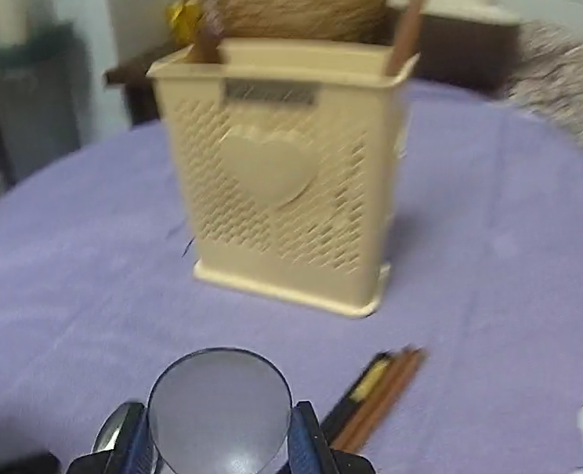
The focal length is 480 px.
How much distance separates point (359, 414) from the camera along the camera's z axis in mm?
238

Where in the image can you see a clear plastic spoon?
(219, 416)

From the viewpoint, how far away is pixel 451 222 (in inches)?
15.54

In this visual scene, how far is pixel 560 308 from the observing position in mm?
307

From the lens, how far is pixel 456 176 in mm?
456

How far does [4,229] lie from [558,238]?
50.8cm

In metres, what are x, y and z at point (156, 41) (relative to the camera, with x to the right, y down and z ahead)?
(-0.322, -0.500, 1.115)

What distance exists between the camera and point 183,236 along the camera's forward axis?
0.384m

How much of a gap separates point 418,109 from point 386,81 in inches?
15.70

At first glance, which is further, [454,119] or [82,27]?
[82,27]

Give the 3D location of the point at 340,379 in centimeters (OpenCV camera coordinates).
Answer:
(2.9, 8.0, 26.6)

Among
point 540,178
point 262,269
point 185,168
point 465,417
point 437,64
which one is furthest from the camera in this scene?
point 437,64

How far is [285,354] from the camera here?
11.08 inches

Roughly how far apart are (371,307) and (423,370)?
2.20 inches

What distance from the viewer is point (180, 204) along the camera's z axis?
0.426 m

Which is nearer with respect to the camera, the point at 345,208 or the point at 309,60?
the point at 345,208

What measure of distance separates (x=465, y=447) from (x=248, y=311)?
162 mm

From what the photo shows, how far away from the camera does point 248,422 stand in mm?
122
